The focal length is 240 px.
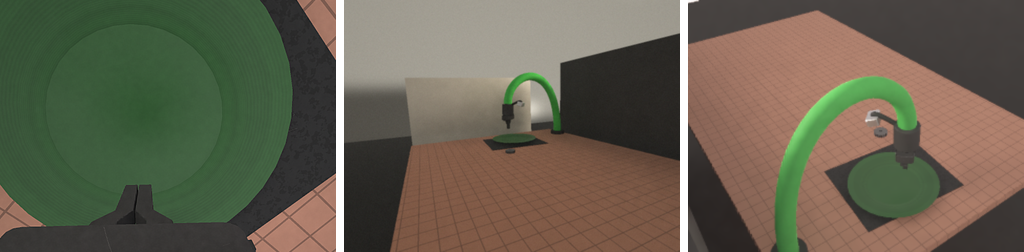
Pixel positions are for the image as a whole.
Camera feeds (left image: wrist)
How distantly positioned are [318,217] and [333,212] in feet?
0.055

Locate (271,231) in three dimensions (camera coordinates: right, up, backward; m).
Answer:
(0.109, -0.113, -0.254)

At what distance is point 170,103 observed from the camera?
0.202m

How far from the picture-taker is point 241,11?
0.176m

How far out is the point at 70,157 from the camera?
0.211 meters

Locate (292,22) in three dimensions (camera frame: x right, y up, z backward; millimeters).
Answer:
(100, 83, -192)

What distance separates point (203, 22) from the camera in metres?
0.180

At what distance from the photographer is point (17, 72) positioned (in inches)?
7.18

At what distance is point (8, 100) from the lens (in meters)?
0.188

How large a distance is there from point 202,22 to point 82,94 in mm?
111

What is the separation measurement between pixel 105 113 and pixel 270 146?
14.5cm

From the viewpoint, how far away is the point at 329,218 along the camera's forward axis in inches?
9.95

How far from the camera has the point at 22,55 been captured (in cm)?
17.9

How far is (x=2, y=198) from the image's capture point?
227mm

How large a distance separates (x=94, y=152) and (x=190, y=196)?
0.098 m

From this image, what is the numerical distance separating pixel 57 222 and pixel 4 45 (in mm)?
156

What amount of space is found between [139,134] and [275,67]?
124mm

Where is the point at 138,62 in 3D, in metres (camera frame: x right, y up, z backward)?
(-0.024, 0.051, -0.191)
